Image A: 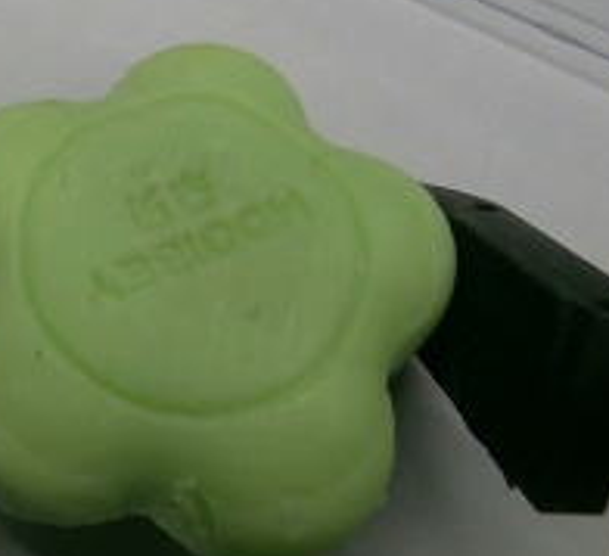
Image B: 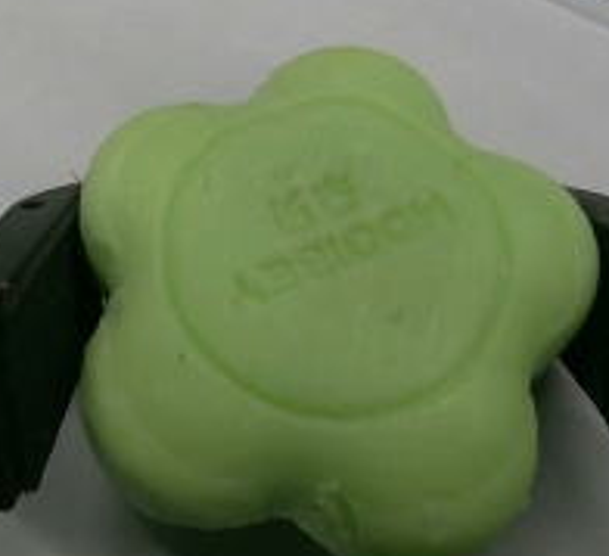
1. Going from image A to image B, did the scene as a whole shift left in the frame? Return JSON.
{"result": "no"}
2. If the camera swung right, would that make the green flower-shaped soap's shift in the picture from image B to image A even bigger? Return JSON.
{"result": "yes"}
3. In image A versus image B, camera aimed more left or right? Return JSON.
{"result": "right"}
